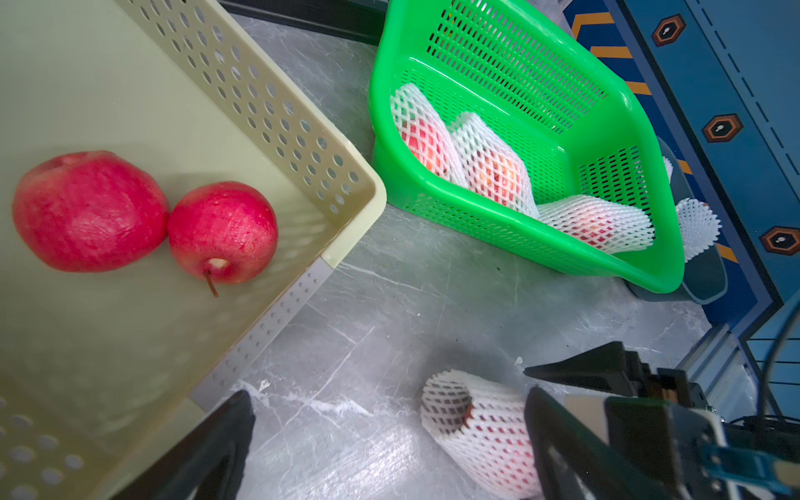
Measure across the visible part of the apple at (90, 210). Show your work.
Physical size ≈ 5.8 cm
Edges: (86, 151), (95, 271)
Size in the image = √((95 − 86)² + (271 − 151)²) = 120 px
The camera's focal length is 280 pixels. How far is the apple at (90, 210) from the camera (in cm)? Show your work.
Depth = focal length × physical size / size in the image = 280 × 5.8 / 120 = 13.5 cm
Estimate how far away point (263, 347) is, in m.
0.129
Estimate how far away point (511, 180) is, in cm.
26.2
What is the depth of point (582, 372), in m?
0.207
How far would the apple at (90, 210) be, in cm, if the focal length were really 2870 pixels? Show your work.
Depth = focal length × physical size / size in the image = 2870 × 5.8 / 120 = 138.7 cm
